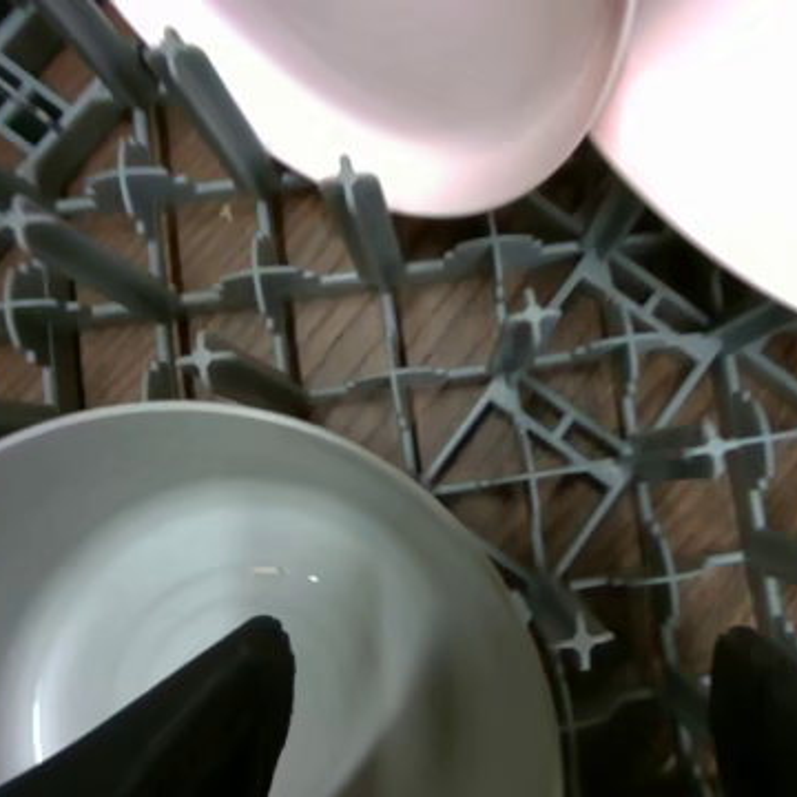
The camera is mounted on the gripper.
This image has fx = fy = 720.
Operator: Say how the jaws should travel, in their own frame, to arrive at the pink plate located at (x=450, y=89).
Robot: 0.013 m left, 0.063 m up, 0.123 m forward
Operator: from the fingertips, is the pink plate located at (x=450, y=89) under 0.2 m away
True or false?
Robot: True
